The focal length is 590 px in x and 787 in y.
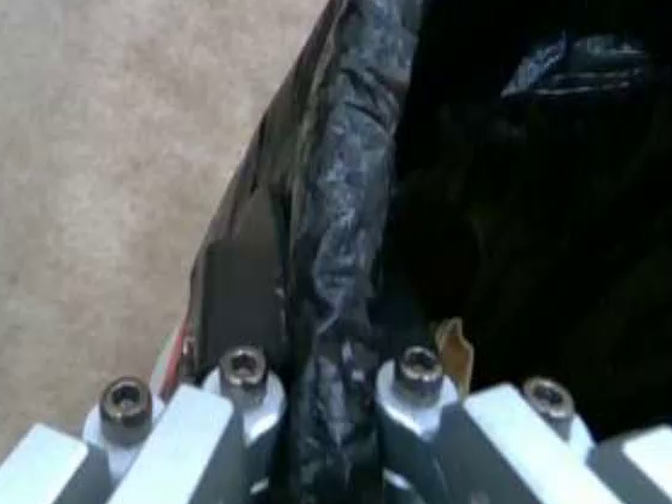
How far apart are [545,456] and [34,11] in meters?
0.601

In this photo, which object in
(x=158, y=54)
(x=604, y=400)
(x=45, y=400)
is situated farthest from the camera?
(x=158, y=54)

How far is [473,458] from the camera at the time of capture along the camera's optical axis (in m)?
0.083

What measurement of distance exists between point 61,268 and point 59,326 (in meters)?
0.039

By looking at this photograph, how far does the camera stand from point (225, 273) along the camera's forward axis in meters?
0.108

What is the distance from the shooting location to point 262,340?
3.89 inches

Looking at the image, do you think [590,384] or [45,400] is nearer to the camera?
[590,384]

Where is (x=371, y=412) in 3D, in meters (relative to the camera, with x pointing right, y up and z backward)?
(0.005, -0.019, -0.094)

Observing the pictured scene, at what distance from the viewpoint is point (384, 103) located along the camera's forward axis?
0.110 m

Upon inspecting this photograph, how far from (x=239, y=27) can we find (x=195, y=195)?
0.219 m

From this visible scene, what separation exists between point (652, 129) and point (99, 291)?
0.363 m

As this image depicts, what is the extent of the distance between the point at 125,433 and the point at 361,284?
42mm

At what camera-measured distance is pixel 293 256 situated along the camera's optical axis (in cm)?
10.2

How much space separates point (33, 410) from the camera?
1.213 feet

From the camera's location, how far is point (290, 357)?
97 mm

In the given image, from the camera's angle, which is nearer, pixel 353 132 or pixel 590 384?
pixel 353 132

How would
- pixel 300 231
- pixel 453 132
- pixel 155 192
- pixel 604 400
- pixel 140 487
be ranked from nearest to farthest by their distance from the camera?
pixel 140 487 → pixel 300 231 → pixel 453 132 → pixel 604 400 → pixel 155 192

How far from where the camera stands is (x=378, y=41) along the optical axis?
0.113 m

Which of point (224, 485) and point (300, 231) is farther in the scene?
point (300, 231)

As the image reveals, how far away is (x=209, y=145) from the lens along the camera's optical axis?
561 mm

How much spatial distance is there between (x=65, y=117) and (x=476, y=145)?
0.412 meters

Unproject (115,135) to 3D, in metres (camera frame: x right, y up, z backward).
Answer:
(-0.200, 0.079, -0.513)

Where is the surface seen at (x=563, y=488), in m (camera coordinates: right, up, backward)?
(0.026, -0.020, -0.073)
